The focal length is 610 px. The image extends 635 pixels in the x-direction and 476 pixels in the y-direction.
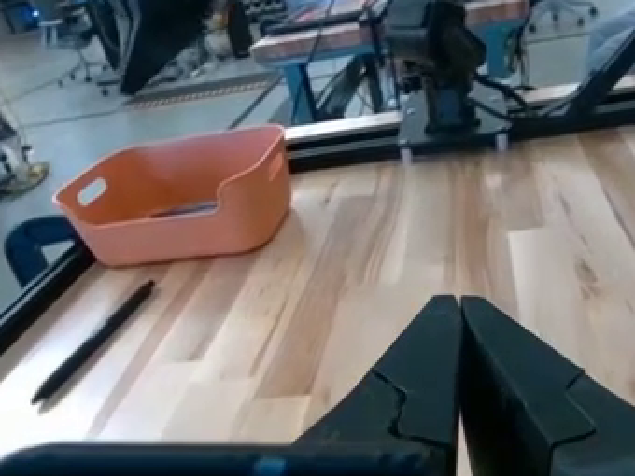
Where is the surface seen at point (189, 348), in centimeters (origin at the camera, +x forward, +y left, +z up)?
(46.1, 9.0, -8.0)

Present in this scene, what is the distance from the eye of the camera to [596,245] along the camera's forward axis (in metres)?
0.436

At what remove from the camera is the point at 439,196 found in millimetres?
577

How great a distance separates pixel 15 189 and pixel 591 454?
4.282 metres

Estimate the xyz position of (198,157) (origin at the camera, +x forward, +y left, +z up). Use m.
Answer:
(0.672, 0.123, 0.087)

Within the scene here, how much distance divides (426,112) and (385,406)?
64.8 centimetres

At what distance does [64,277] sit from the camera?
607mm

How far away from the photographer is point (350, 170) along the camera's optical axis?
0.695 metres

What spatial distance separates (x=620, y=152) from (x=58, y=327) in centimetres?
53.7

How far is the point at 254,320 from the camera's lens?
471 millimetres

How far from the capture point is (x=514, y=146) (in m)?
0.640

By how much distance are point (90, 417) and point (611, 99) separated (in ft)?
1.911

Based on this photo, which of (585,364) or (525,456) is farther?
(585,364)

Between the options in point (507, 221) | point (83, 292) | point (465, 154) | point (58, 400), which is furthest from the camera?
point (465, 154)

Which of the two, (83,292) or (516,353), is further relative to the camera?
(83,292)

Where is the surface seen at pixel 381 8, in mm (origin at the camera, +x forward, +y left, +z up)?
(1662, -182, 641)

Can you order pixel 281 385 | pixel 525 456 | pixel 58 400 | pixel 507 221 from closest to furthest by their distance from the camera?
pixel 525 456 < pixel 281 385 < pixel 58 400 < pixel 507 221

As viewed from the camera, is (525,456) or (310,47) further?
(310,47)

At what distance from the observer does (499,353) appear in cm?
7.8

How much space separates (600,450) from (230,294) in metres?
0.472

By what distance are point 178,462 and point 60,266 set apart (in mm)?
622

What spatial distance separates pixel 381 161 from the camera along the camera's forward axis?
69.6 cm

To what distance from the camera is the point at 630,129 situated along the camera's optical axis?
603 mm
